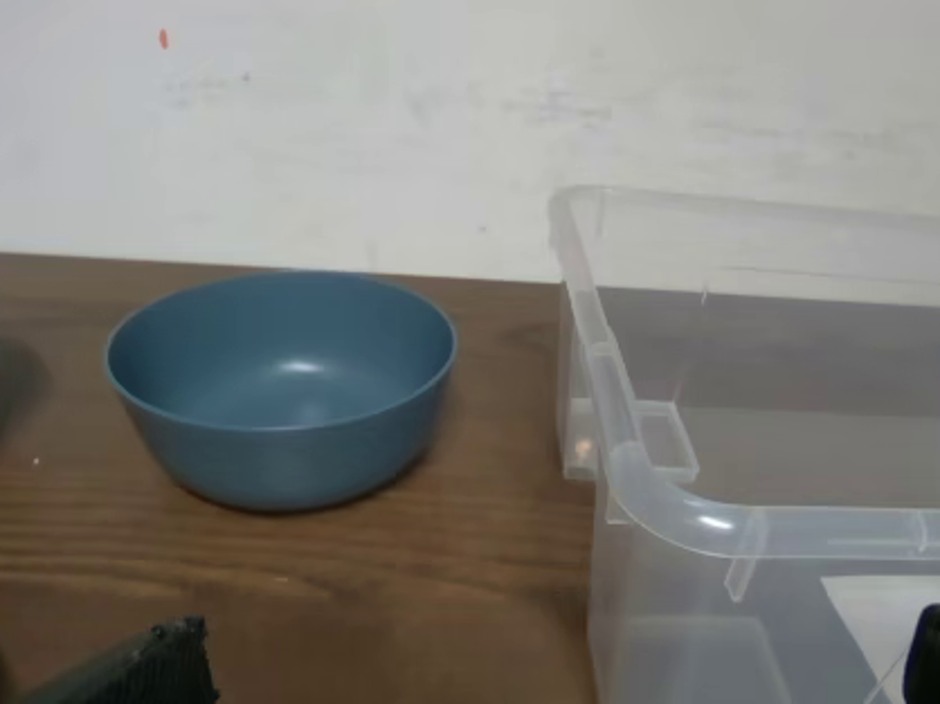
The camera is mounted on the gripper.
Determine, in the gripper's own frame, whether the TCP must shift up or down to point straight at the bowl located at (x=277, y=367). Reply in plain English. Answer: In the gripper frame, pointing straight at the bowl located at (x=277, y=367) requires the gripper to move down.
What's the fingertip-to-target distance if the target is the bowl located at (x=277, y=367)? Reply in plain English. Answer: 36.8 centimeters.
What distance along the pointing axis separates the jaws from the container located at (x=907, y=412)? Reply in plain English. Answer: 34.1 centimeters from the fingertips.
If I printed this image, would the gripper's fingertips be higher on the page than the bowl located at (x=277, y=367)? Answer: No.
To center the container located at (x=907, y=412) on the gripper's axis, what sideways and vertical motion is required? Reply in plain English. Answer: The gripper should go 23.2 centimeters right and 14.5 centimeters down.
